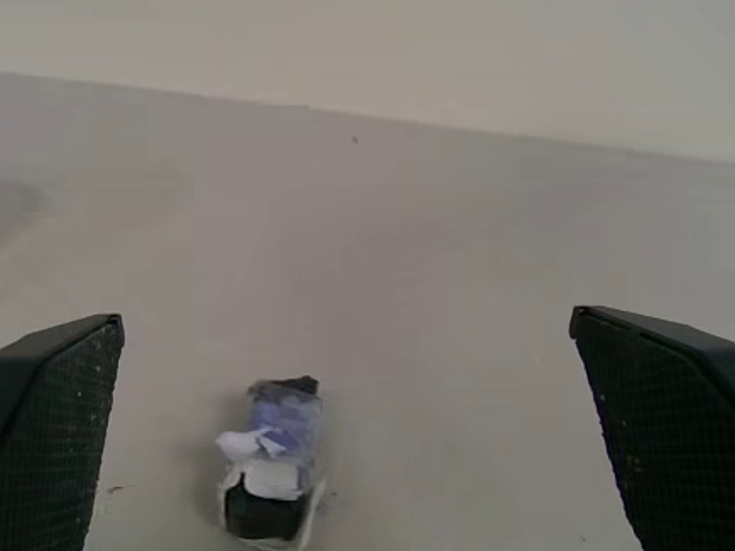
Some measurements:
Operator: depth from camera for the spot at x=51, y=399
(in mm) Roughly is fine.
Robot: The depth is 71 mm.
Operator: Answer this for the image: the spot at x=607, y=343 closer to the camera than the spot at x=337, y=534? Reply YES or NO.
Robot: YES
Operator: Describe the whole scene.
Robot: Two dark, ridged gripper fingers reach in from the left and right edges over a plain, pale surface. Between them, nearer the left finger, lies a small wrapped bundle in black, white and bluish-purple. A lighter, plain band runs across the top of the view, and a few tiny dark specks dot the surface.
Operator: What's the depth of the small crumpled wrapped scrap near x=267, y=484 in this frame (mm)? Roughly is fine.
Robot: The depth is 149 mm.
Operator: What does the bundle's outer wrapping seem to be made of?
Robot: It seems to be made of thin, clear plastic, with some white pieces that look like paper or tape.
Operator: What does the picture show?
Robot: It shows an open gripper with dark, textured fingers above a pale surface where a small, crumpled, wrapped object lies.
